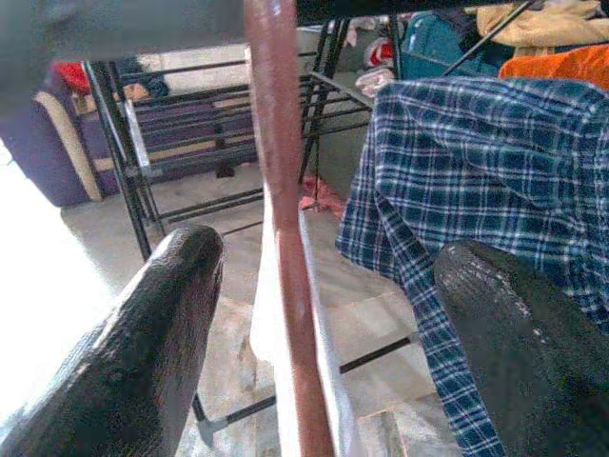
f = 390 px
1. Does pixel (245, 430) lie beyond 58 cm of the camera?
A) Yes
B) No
A)
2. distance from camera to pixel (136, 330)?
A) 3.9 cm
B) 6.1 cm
B)
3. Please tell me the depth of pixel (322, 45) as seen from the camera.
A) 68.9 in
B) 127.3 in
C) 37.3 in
C)
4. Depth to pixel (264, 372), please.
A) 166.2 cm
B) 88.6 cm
B)
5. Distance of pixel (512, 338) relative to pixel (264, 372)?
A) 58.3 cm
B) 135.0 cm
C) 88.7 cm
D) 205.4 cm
C)
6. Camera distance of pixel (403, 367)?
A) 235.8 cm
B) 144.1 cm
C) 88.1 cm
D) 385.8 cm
C)
